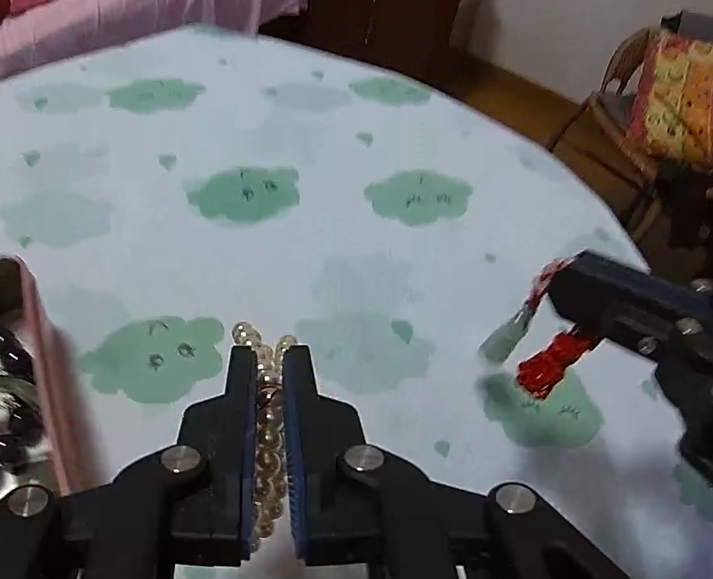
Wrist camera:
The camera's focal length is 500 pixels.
Would you say the surface at (324,78) sits under 20 inches away from the camera? -> Yes.
what is distance of the surface at (486,108) to the camera
(Unit: inches) Number only. -> 64.3
What distance separates the surface at (106,422) from the camera? (Unit: inches) Number only. -> 7.2
